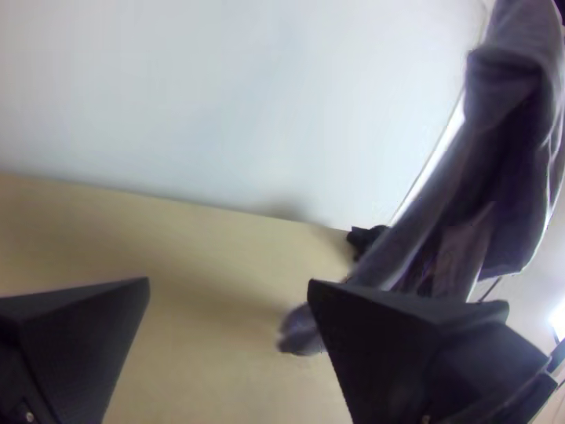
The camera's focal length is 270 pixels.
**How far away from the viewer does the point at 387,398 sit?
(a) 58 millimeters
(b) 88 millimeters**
a

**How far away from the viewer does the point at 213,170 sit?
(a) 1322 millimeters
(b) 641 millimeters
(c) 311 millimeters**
b

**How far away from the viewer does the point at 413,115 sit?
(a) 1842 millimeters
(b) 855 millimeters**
b

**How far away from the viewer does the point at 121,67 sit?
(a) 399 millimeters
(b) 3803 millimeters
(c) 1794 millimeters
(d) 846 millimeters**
a

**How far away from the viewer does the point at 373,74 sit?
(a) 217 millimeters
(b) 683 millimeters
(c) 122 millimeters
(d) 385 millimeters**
b

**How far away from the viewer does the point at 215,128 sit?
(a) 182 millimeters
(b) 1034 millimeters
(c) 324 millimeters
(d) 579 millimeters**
d

